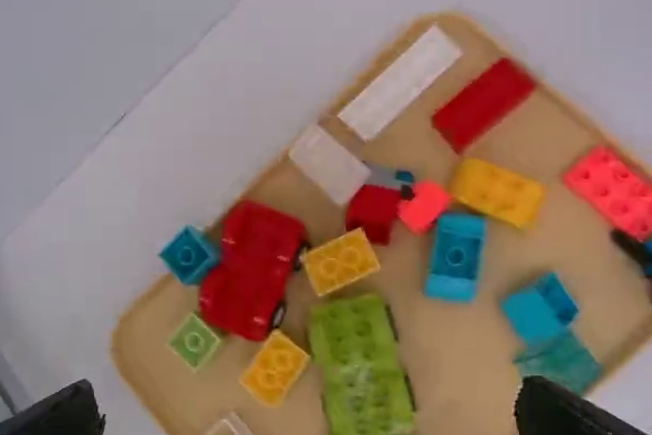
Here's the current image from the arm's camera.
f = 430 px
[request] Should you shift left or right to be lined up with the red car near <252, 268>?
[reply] Aligning the TCP with the red car near <252, 268> requires a shift to the left.
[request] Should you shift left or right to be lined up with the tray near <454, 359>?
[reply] Aligning the TCP with the tray near <454, 359> requires a shift to the right.
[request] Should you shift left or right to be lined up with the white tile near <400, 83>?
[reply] Aligning the TCP with the white tile near <400, 83> requires a shift to the right.
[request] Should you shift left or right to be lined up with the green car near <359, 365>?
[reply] Aligning the TCP with the green car near <359, 365> requires a shift to the right.
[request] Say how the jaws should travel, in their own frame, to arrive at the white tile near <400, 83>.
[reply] In the gripper frame, the offset from the fingertips to the white tile near <400, 83> is 2.7 inches right, 1.6 inches up and 10.8 inches forward.
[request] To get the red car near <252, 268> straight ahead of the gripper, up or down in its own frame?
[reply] In the gripper frame, the vertical direction toward the red car near <252, 268> is down.
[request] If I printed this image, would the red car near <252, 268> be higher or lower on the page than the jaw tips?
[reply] The red car near <252, 268> is higher in the image.
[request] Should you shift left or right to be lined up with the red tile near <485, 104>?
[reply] Aligning the TCP with the red tile near <485, 104> requires a shift to the right.
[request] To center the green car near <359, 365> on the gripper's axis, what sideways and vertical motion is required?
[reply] The sideways and vertical offset from the gripper's axis to the green car near <359, 365> is 1.4 inches right and 5.2 inches down.
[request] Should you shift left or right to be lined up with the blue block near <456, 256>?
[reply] Aligning the TCP with the blue block near <456, 256> requires a shift to the right.
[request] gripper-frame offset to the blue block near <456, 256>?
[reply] Measured from the fingertips in gripper coordinates, the blue block near <456, 256> lies 4.0 inches right, 2.5 inches down and 7.5 inches forward.
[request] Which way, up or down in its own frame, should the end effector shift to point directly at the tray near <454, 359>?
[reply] To aim directly at the tray near <454, 359>, the end effector must shift, in its own frame, down.
